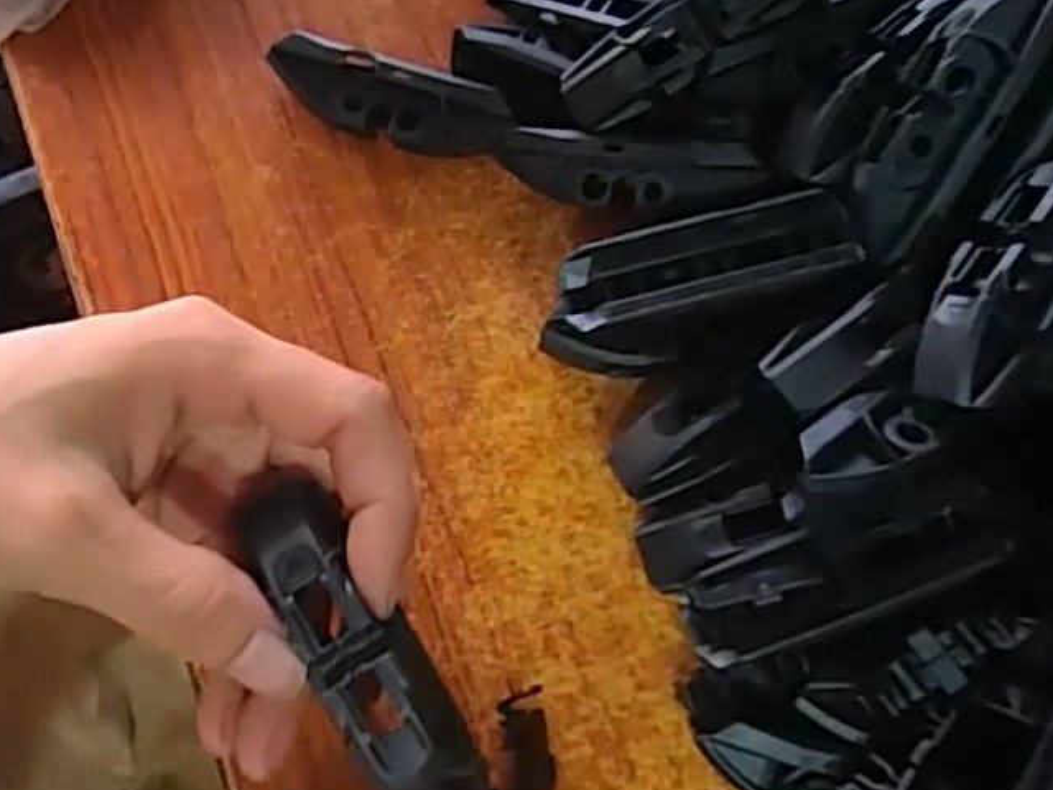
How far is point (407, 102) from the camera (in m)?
0.27
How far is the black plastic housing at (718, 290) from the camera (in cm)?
24.6
